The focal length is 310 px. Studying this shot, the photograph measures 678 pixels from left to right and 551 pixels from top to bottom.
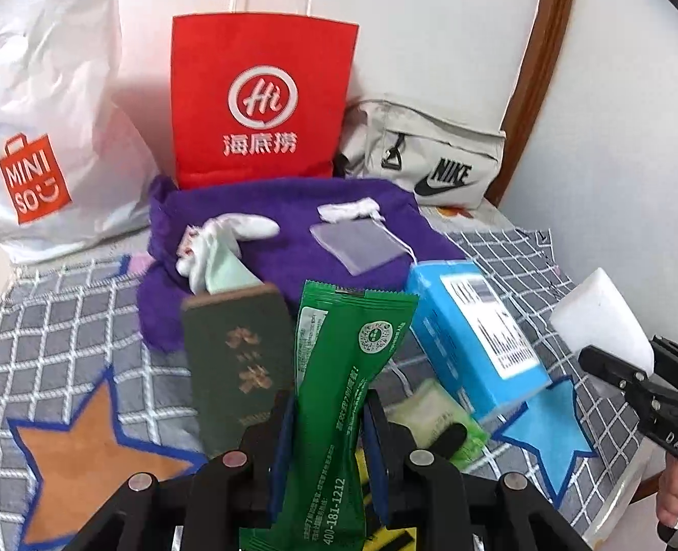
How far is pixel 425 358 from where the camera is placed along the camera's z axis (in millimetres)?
288

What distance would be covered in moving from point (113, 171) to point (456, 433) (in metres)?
0.416

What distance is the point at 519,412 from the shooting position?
10.11 inches

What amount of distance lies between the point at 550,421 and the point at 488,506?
0.285 m

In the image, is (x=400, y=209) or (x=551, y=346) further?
(x=400, y=209)

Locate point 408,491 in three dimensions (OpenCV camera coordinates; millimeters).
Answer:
(18, 53, 63)

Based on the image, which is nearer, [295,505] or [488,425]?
[295,505]

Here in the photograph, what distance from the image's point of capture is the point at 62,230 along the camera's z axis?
255 millimetres

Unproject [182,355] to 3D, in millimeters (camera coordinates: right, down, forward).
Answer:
(-133, 65, 236)

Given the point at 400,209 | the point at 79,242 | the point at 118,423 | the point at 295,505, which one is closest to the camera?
the point at 295,505

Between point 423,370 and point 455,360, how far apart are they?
1.62 inches

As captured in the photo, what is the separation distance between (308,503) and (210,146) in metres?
0.398

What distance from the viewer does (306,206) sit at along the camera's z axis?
43.1 centimetres

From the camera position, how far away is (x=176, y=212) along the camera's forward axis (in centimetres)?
34.0

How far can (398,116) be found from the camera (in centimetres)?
43.6

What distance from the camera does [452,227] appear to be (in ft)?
1.653

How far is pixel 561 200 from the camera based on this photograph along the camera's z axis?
585 mm

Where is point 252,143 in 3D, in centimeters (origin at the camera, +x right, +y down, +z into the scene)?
(-10.9, -17.6, 37.5)

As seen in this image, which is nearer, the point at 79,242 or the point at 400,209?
the point at 79,242

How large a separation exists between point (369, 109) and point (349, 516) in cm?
48.0

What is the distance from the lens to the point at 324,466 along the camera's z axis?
0.094m

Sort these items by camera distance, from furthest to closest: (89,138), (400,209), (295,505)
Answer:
(400,209) > (89,138) > (295,505)

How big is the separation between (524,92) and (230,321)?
2.609 feet
